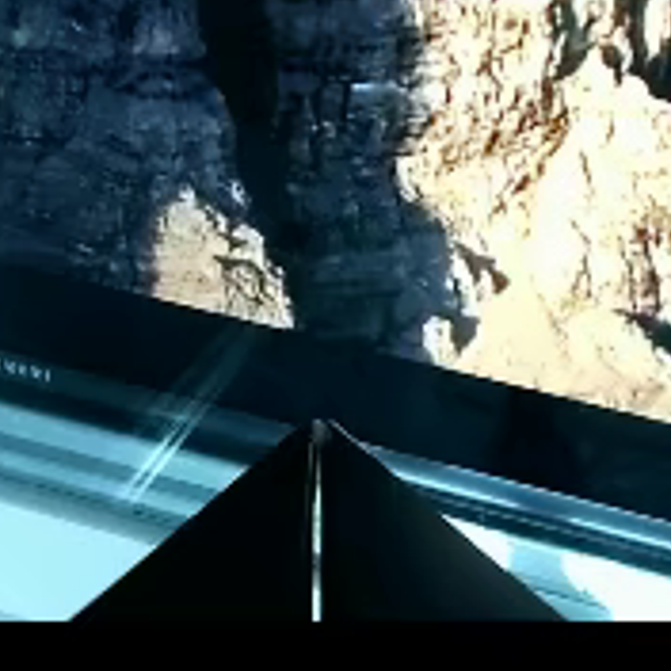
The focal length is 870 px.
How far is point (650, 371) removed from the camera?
336mm

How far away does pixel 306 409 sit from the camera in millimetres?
367

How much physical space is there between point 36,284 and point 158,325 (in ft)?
0.186

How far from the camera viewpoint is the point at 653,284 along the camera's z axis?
0.326 metres

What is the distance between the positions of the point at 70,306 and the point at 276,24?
14.7cm

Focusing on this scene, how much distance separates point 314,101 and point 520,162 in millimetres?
80

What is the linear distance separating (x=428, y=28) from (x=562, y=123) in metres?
0.059

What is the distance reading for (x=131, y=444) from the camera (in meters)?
0.388

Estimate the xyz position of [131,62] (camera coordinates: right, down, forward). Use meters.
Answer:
(-0.079, -0.105, 0.338)

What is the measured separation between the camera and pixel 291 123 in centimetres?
33.3

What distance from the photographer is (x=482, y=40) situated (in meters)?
0.313

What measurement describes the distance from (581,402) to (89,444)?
0.214 metres

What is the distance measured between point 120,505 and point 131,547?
22 millimetres

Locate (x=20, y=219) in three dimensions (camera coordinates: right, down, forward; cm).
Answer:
(-13.2, -4.9, 36.6)

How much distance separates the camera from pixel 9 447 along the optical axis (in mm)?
400

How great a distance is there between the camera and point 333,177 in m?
0.337

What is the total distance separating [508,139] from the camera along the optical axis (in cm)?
32.1

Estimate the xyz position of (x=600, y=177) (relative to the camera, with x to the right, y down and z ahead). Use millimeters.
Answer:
(95, -57, 319)
